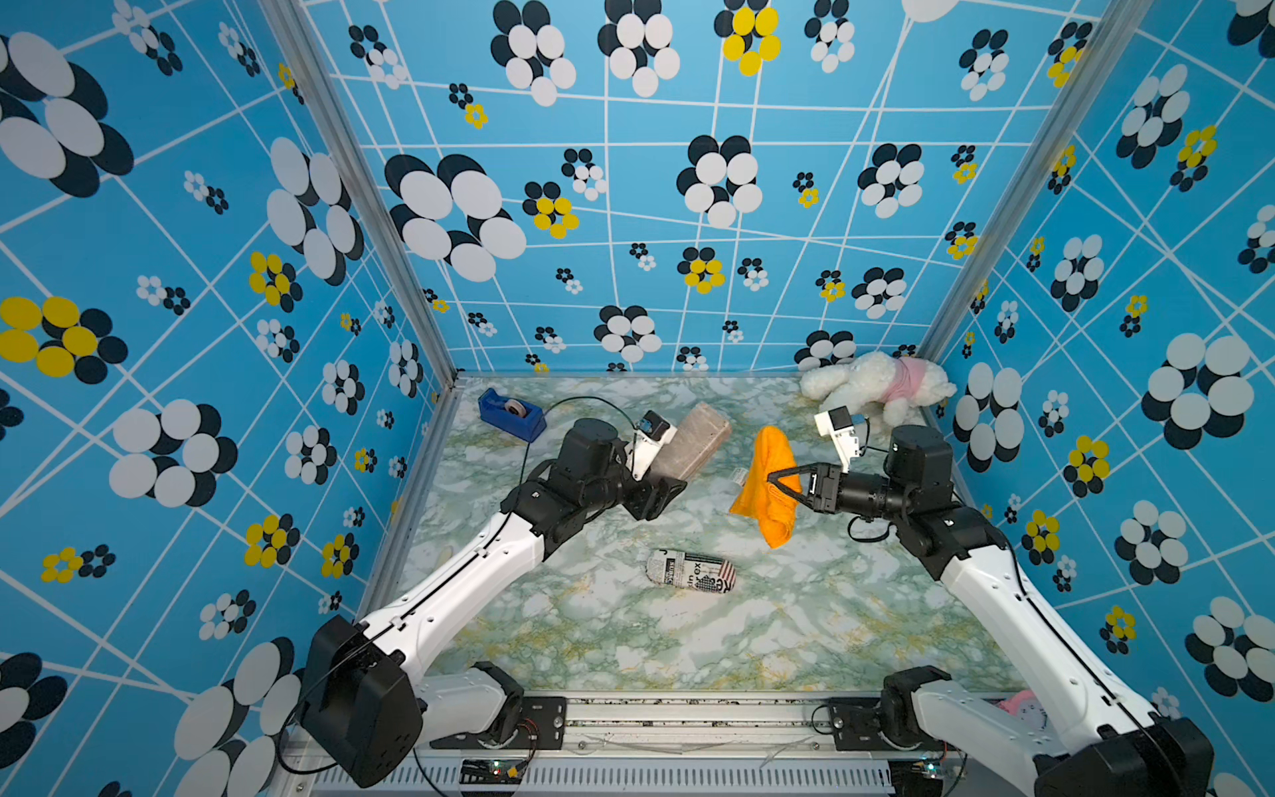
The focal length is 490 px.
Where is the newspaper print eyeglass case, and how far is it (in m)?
(700, 572), 0.871 m
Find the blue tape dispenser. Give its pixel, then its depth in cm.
(516, 418), 107.2 cm
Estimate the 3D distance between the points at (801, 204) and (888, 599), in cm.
75.1
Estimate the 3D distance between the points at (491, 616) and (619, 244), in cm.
75.5
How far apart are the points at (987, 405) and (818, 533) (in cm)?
45.0
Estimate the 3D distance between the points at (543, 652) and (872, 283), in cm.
98.9
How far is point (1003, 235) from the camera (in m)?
0.936
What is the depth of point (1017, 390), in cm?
92.8
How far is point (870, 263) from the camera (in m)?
1.031
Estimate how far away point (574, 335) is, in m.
1.188
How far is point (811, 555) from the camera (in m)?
0.929
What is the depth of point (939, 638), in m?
0.831
